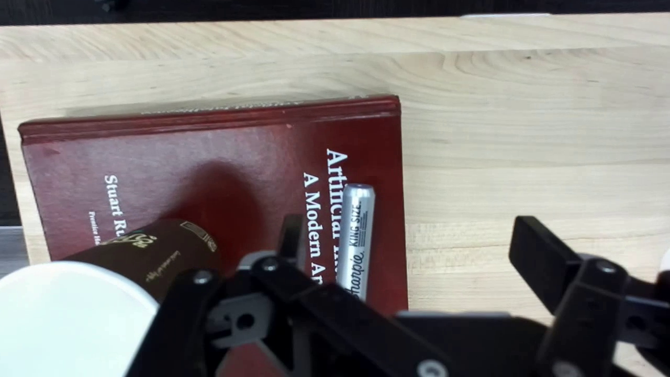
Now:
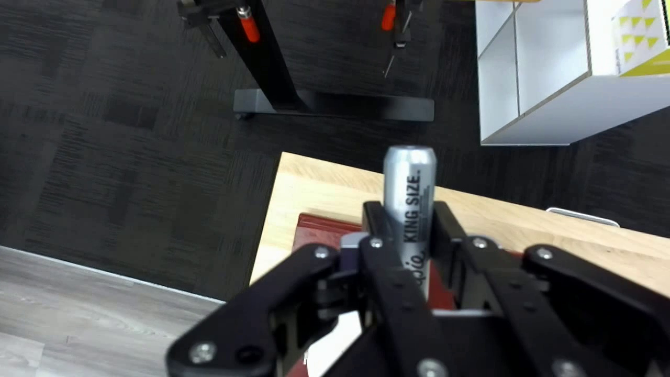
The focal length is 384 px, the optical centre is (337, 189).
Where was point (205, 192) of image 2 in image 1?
hidden
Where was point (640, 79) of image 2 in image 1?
out of view
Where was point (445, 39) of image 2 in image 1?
out of view
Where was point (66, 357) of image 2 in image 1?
hidden
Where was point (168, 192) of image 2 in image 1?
hidden
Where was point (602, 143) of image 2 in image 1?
out of view
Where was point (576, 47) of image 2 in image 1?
out of view
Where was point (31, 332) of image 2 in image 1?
out of view
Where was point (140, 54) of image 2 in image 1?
out of view
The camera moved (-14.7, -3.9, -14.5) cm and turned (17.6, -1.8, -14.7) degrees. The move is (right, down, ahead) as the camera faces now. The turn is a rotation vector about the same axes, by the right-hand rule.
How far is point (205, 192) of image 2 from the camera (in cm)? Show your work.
Match in image 1: hidden, so can't triangulate
Depth by eye: about 133.6 cm
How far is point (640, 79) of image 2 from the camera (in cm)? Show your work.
Match in image 1: out of view, so can't triangulate
Depth by eye: about 73.5 cm
